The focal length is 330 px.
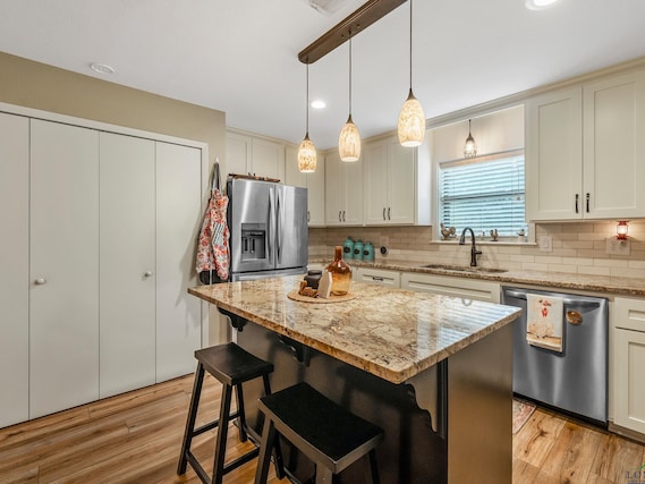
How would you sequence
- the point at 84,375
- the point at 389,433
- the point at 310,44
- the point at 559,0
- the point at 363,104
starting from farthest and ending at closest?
the point at 363,104 → the point at 84,375 → the point at 310,44 → the point at 559,0 → the point at 389,433

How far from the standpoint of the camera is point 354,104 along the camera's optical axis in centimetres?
297

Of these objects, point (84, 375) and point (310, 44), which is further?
point (84, 375)

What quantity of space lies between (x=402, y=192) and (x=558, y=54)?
176cm

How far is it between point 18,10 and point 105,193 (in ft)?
3.80

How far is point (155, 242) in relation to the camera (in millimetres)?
2810

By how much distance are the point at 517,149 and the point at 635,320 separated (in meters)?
1.71

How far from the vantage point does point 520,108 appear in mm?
2946

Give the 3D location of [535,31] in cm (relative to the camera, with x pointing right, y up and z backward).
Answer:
(122, 120, -187)

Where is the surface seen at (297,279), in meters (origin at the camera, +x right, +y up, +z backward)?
(-0.17, -0.26, -2.34)

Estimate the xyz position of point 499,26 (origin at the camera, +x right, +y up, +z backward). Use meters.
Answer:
(0.99, 1.21, -1.83)

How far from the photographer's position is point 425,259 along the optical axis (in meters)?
3.68

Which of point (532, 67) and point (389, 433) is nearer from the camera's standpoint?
point (389, 433)

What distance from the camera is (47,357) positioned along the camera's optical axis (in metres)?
2.33

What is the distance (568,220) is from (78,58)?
144 inches

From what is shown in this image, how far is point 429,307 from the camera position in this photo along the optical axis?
149 cm

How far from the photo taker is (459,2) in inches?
64.8

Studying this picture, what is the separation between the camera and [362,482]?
1394mm

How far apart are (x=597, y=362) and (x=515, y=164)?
70.6 inches

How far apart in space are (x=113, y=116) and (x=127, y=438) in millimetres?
2296

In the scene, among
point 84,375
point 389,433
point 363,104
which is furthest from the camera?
point 363,104

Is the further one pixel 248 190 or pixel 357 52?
pixel 248 190

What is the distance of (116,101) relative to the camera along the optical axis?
8.55ft
